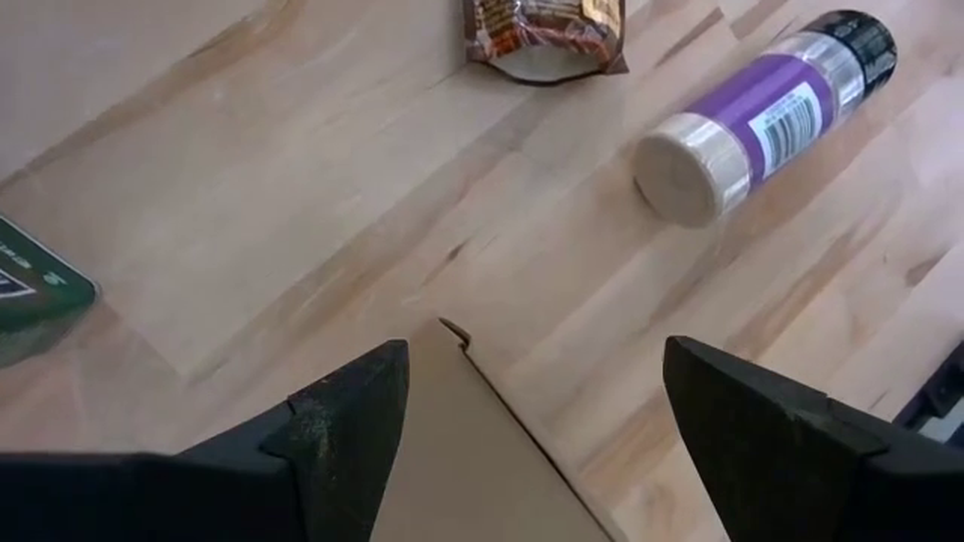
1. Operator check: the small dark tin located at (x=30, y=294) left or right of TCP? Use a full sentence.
Aligning the TCP with the small dark tin located at (x=30, y=294) requires a shift to the left.
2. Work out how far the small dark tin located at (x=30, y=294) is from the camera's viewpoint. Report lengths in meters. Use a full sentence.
Measured from the camera, the small dark tin located at (x=30, y=294) is 0.142 meters away.
